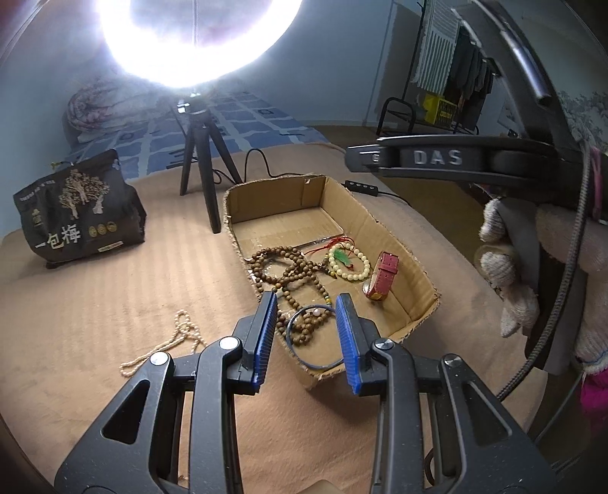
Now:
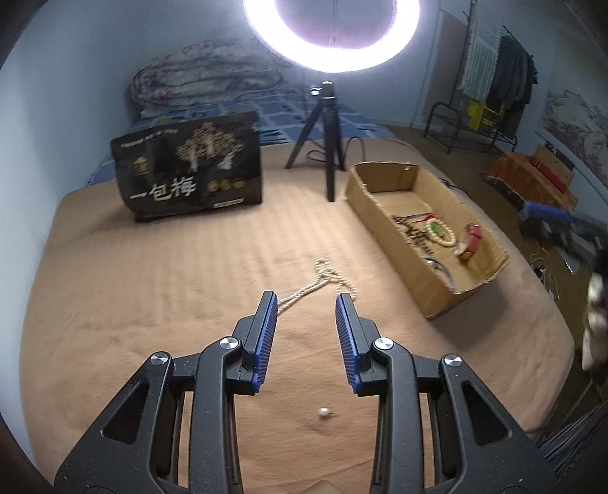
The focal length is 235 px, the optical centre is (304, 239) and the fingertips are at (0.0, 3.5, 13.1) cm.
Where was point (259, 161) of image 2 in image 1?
[138, 196]
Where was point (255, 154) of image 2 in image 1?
[120, 194]
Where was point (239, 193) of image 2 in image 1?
[116, 236]
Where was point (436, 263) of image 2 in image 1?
[326, 310]
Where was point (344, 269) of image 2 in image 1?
[204, 323]
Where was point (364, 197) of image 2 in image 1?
[229, 232]
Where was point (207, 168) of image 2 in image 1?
[85, 214]
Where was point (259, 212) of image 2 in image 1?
[137, 255]
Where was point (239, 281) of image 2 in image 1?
[109, 334]
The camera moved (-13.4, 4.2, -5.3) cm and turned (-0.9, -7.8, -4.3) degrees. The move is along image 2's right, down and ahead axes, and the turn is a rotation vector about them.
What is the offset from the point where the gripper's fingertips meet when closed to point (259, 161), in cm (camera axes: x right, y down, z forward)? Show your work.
Same point in image 1: (138, 196)
Lens distortion: too large to triangulate
Depth by eye ≈ 32.5 cm
Right of the camera ≈ -6.6 cm
Down from the camera ≈ -11.4 cm
From the fingertips = (right, down, depth) - fingertips = (-6.6, -11.4, 32.5) - (0.0, 3.5, 13.1) = (-6.6, -14.9, 19.4) cm
Would closing now pinch that exact spot? no
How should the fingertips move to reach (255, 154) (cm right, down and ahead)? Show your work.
Same point in image 1: (120, 194)
Lens distortion: too large to triangulate
Depth by eye ≈ 31.9 cm
Right of the camera ≈ -7.2 cm
Down from the camera ≈ -12.3 cm
From the fingertips = (right, down, depth) - fingertips = (-7.2, -12.3, 31.9) - (0.0, 3.5, 13.1) = (-7.2, -15.8, 18.8) cm
Would closing now pinch that exact spot? no
